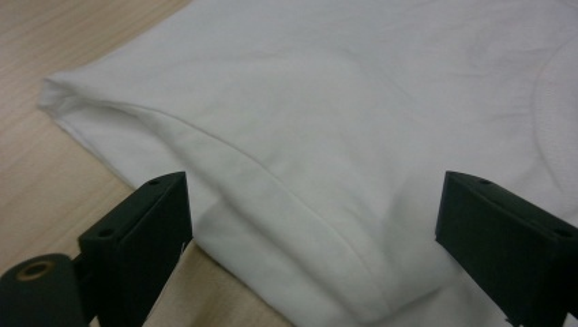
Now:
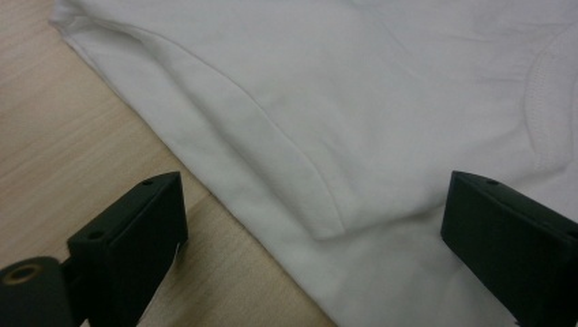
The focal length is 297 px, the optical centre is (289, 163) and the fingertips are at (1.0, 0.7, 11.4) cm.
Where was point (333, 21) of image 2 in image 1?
[331, 73]
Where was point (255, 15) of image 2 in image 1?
[252, 77]
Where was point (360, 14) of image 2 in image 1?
[358, 64]
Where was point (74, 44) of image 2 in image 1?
[66, 126]
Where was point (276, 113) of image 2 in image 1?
[292, 182]
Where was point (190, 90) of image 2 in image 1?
[199, 167]
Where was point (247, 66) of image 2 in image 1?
[254, 133]
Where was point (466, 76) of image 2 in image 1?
[473, 116]
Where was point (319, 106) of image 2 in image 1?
[334, 165]
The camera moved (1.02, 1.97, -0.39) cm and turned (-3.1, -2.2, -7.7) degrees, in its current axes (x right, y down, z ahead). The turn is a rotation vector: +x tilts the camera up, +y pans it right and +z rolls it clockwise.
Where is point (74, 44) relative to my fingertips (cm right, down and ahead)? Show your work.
In image 1: (66, 126)
Lens distortion: small
Without the rotation = (66, 126) rotated by (3.1, 2.2, 7.7) degrees = (89, 82)
Parallax in y = 82 - 44 = 38 px
Pixels from centre = 82 - 163 = -81 px
Depth = (focal length * move down - pixels from centre * move ahead) / parallax = (297 * 1.97 - (-81) * (-0.39)) / 38 = (585.09 - 31.59) / 38 = 553.5 / 38 = 14.6 cm
Right of the camera ≈ -10.7 cm
Down from the camera ≈ -6.0 cm
Offset = (right, down, depth) - fingertips = (-10.7, -6.0, 14.6) - (1.0, 0.7, 11.4) = (-11.7, -6.7, 3.2) cm
Between the fingers? no
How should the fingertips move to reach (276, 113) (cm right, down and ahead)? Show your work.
In image 1: (292, 182)
Lens distortion: small
Without the rotation = (292, 182) rotated by (3.1, 2.2, 7.7) degrees = (302, 167)
Parallax in y = 167 - 113 = 54 px
Pixels from centre = 167 - 163 = 4 px
Depth = (focal length * move down - pixels from centre * move ahead) / parallax = (297 * 1.97 - 4 * (-0.39)) / 54 = (585.09 - (-1.56)) / 54 = 586.65 / 54 = 10.9 cm
Right of the camera = (x - centre x) * depth / focal length = (276 - 289) * 10.9 / 297 = -0.5 cm
Down from the camera = (y - centre y) * depth / focal length = (113 - 163) * 10.9 / 297 = -1.8 cm
Offset = (right, down, depth) - fingertips = (-0.5, -1.8, 10.9) - (1.0, 0.7, 11.4) = (-1.5, -2.5, -0.5) cm
Between the fingers? no
